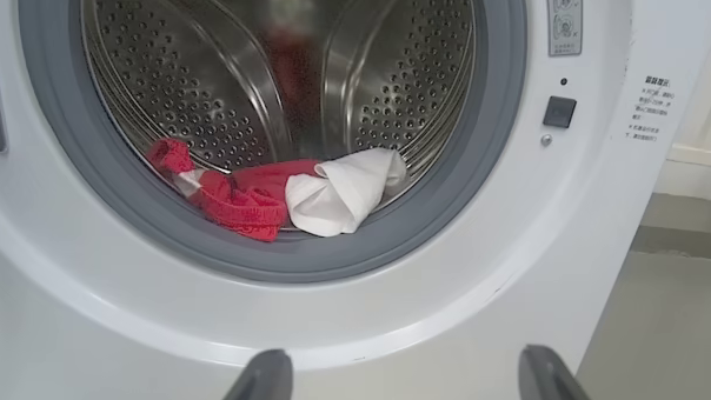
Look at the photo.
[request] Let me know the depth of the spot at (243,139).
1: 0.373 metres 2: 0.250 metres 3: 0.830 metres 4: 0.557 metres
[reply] 3
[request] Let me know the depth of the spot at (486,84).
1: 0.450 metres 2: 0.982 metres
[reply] 1
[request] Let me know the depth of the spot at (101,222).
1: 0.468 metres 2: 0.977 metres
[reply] 1
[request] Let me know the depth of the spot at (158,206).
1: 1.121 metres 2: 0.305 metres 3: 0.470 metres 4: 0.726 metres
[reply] 3
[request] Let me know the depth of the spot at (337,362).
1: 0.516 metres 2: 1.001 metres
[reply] 1
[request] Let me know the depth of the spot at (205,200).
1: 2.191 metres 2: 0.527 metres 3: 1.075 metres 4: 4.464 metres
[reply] 2
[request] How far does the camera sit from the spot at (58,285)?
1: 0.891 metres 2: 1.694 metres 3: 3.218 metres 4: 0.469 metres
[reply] 4
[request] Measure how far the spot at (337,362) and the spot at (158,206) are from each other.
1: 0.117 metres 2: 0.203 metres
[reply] 2
